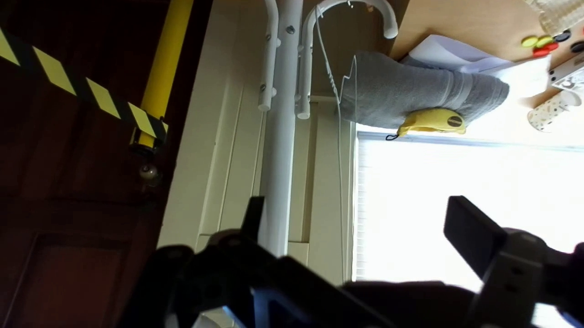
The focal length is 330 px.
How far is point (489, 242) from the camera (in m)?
0.126
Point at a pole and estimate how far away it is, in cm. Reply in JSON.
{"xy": [280, 117], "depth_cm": 41.8}
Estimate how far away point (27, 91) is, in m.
1.207
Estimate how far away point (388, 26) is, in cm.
45.1
